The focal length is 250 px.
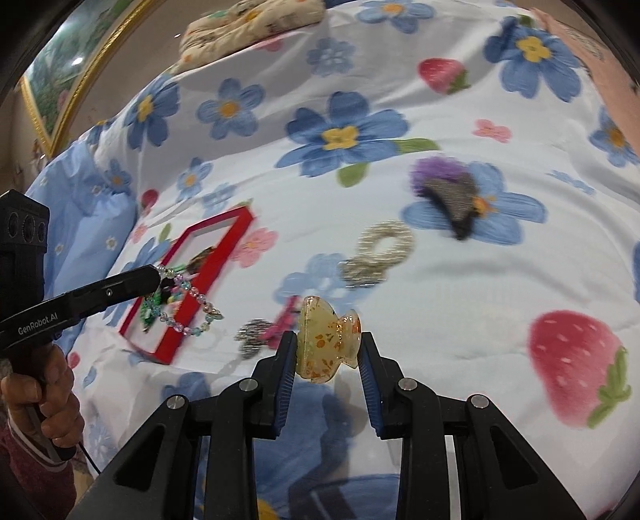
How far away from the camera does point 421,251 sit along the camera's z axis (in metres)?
0.230

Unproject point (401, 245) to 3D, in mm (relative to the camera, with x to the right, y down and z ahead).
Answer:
(78, -30, 242)

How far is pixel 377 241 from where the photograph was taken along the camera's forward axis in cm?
26.1

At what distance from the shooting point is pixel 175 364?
0.252m

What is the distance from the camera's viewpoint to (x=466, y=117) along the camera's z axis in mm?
360

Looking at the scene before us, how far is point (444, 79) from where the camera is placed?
0.355 m

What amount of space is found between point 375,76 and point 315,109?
0.161 meters

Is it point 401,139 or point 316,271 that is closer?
point 316,271

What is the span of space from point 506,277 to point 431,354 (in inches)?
3.90

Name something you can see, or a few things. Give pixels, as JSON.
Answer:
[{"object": "beaded bracelet", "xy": [188, 304]}]

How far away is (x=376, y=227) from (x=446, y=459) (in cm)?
25.2

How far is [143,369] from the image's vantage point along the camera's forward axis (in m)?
0.225

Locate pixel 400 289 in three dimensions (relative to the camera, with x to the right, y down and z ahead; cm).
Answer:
(6.7, 1.4, 21.4)

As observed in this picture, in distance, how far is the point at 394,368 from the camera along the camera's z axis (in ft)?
0.286

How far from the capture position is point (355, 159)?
40.4 centimetres

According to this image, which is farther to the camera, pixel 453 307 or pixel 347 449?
pixel 453 307

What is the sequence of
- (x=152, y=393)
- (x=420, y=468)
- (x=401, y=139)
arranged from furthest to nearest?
(x=401, y=139) > (x=152, y=393) > (x=420, y=468)

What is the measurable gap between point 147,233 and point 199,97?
0.427 m
